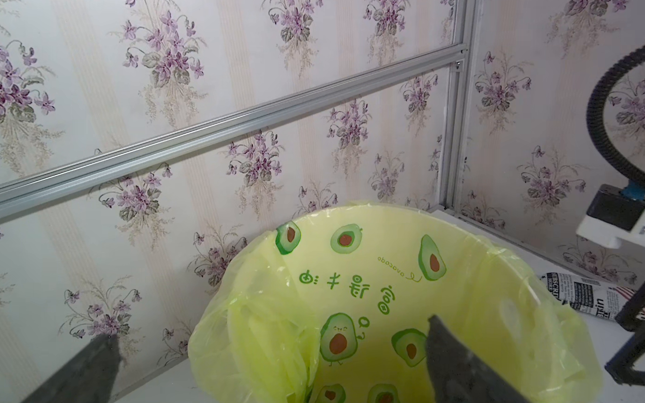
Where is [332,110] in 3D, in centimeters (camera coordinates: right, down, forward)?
(1.7, -18.0, 64.8)

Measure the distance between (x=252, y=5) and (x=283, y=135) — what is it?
220mm

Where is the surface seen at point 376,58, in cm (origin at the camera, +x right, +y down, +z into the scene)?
(11.0, -28.6, 66.7)

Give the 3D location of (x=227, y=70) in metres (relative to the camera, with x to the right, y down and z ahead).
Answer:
(-0.158, -0.204, 0.484)

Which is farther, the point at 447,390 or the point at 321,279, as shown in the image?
the point at 321,279

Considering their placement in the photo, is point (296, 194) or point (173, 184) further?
point (296, 194)

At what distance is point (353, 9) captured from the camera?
1.944 feet

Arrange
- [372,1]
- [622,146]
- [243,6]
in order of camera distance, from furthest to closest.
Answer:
[622,146] > [372,1] > [243,6]

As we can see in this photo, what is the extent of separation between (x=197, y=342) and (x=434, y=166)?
0.80 m

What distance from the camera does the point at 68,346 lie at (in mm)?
454

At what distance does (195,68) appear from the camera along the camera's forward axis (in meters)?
0.45

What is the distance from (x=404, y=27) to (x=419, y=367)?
59.9 cm

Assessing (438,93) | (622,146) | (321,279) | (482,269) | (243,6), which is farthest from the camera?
(438,93)

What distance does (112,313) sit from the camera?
486 mm

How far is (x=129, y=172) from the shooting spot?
0.44 meters

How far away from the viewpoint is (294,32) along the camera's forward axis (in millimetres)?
537

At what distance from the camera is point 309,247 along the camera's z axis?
0.41m

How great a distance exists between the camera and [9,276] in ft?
1.22

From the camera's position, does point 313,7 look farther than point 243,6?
Yes

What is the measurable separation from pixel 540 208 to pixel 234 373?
2.673ft

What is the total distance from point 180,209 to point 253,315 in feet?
0.93

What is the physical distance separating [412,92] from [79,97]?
2.235 ft

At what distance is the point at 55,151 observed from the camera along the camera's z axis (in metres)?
0.36
